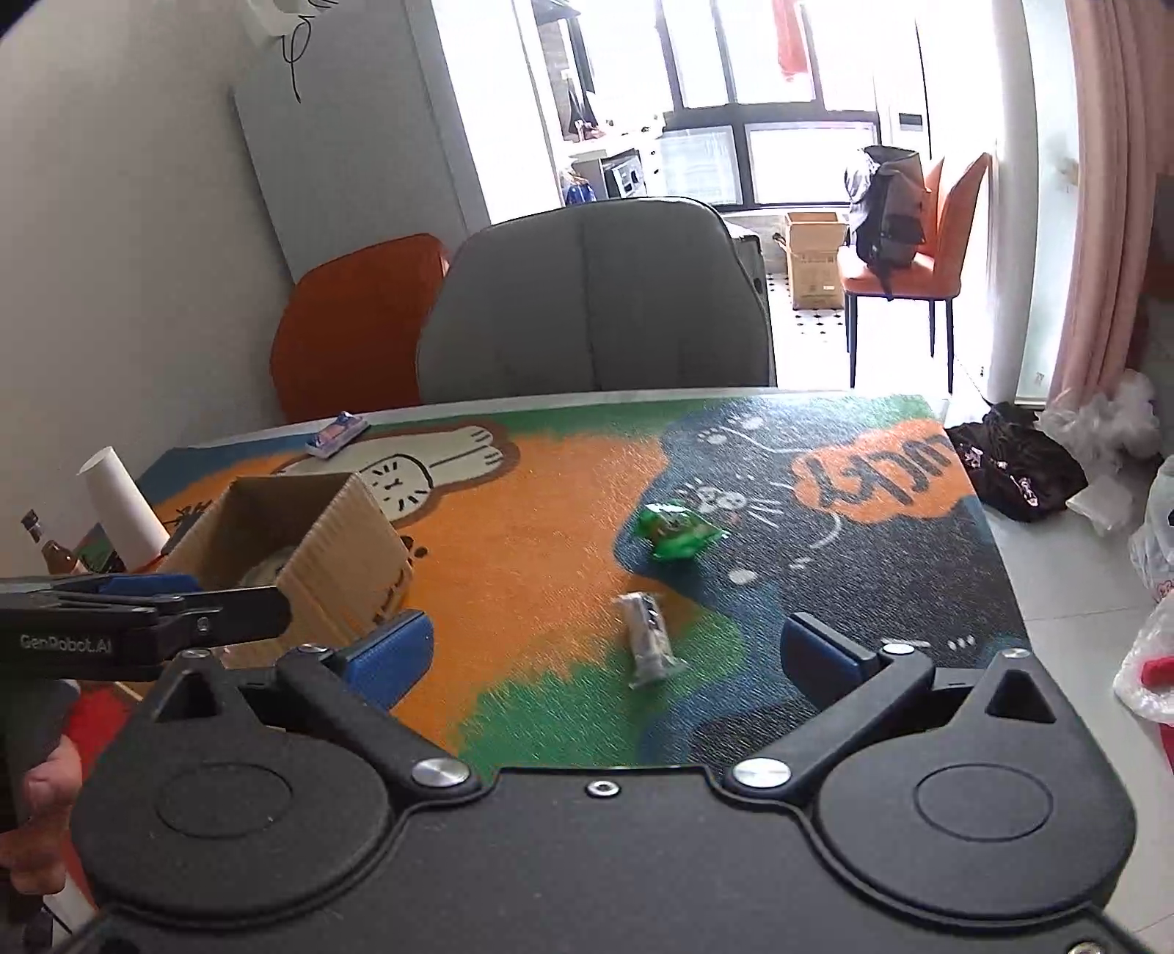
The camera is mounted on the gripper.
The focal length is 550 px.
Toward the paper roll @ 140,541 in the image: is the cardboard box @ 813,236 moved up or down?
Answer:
down
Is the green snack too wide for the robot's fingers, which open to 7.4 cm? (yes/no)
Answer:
No.
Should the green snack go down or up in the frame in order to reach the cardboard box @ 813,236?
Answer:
up
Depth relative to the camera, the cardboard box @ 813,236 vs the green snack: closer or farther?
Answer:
farther
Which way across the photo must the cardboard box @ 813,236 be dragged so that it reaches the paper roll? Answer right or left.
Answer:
left
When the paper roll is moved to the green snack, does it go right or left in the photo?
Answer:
right
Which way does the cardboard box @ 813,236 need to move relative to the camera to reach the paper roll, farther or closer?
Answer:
closer
